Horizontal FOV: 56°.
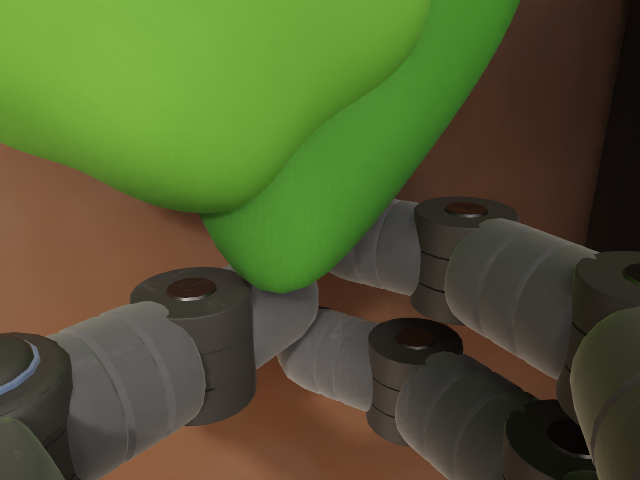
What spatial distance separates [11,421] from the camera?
82mm

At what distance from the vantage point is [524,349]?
0.338 ft

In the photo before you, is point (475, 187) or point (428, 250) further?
point (475, 187)

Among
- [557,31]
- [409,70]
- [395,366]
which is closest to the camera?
[409,70]

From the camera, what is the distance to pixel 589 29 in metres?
0.166

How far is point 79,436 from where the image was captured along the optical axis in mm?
95

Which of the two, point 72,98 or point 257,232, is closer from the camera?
point 72,98

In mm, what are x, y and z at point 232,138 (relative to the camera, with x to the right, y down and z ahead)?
(-14, -16, 95)

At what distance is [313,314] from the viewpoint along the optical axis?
0.466 feet

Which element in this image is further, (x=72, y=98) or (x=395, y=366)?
(x=395, y=366)

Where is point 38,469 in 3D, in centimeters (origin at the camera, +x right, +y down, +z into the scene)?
(-3.6, 2.9, 7.7)

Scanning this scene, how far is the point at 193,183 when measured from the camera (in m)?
0.099

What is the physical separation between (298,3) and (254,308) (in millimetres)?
62

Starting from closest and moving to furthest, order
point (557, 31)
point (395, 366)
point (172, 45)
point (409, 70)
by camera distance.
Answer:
point (172, 45) < point (409, 70) < point (395, 366) < point (557, 31)

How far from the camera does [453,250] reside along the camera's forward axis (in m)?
0.118

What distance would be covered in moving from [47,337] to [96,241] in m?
0.076

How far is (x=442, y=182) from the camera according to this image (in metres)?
0.179

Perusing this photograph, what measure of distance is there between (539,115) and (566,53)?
0.059ft

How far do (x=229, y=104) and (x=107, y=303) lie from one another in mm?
113

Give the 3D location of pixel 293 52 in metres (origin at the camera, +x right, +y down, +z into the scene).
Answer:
(-0.004, -0.028, 0.092)

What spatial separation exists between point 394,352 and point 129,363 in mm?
56

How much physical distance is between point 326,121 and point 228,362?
50 millimetres

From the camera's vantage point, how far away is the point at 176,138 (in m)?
0.091
